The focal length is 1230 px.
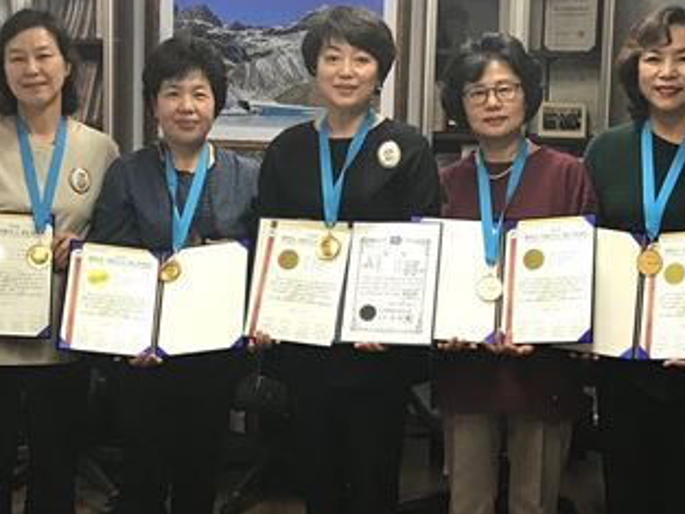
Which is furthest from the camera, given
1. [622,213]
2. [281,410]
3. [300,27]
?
[300,27]

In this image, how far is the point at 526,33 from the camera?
5719mm

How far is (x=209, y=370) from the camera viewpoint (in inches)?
109

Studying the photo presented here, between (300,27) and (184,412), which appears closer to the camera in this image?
(184,412)

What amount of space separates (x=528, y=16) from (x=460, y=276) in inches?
132

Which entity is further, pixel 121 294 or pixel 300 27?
pixel 300 27

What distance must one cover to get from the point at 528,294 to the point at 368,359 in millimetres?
384

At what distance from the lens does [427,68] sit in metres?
5.77

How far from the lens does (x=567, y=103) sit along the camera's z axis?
576 cm

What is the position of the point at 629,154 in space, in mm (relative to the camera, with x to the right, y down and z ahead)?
(601, -216, 2588)

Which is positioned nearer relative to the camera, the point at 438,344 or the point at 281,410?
the point at 438,344

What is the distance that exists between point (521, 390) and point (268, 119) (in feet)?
12.1

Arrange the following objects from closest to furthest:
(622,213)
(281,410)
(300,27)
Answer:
(622,213)
(281,410)
(300,27)

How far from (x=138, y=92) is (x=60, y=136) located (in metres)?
3.40

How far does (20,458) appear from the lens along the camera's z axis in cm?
408

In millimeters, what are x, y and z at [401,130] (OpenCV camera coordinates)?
(131, -281, 2728)

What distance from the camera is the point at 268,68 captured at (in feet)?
19.9

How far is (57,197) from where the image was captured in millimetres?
2749

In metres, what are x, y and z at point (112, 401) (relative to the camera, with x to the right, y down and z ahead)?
(-0.77, 0.49, 4.15)

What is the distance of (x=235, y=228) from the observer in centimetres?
276

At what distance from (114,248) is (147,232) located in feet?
0.27

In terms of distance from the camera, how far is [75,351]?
271 centimetres

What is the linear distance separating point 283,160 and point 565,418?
0.83 metres
